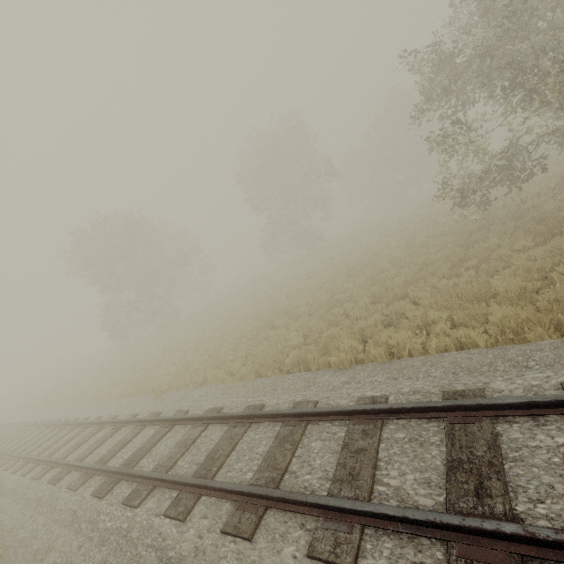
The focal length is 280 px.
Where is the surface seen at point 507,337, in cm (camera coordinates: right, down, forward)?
(428, 106, 536)

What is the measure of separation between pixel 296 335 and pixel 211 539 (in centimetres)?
716

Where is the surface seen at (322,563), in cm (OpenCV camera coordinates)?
(42, 295, 295)

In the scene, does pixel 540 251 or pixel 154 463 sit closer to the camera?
pixel 154 463

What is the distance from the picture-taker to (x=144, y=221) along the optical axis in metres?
26.9

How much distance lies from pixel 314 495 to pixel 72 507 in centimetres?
596

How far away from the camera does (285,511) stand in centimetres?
369

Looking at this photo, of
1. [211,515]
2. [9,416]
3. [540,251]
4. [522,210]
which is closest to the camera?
[211,515]

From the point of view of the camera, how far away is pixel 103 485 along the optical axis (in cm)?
614

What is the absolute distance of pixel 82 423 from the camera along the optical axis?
10.5 metres

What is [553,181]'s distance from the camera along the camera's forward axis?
14133mm

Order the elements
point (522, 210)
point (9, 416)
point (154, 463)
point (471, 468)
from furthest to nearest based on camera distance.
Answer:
point (9, 416), point (522, 210), point (154, 463), point (471, 468)

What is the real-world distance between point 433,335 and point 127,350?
28.4 m

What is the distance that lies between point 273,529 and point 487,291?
705 centimetres

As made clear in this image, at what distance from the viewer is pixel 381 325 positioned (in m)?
8.36

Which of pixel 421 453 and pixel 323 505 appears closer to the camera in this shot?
pixel 323 505

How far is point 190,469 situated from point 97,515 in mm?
1990

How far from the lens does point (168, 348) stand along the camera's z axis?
18.3 m

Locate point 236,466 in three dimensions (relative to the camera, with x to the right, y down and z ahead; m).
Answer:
(-0.79, 3.21, 4.90)

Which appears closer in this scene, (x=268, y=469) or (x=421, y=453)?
(x=421, y=453)

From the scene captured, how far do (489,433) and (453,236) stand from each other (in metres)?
12.4

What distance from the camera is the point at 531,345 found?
4.74 metres
